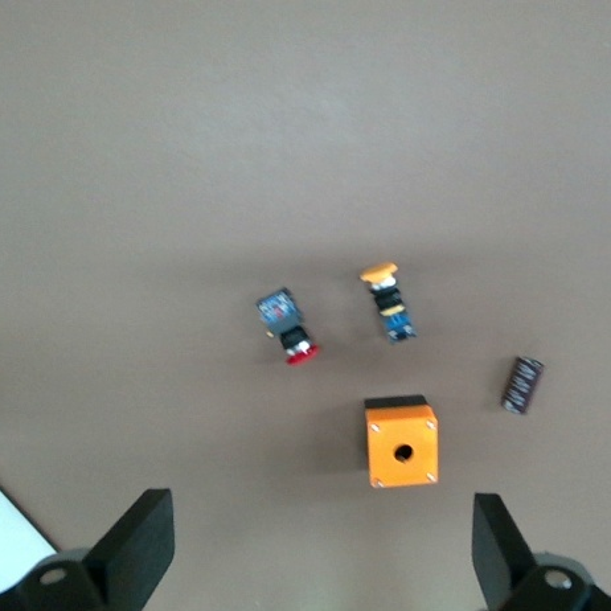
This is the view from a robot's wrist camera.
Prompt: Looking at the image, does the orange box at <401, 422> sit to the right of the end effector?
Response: Yes.

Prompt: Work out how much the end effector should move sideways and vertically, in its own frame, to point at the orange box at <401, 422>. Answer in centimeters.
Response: right: 5.6 / down: 9.2

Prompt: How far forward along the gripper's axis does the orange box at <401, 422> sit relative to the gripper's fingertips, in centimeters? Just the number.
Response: 36.6

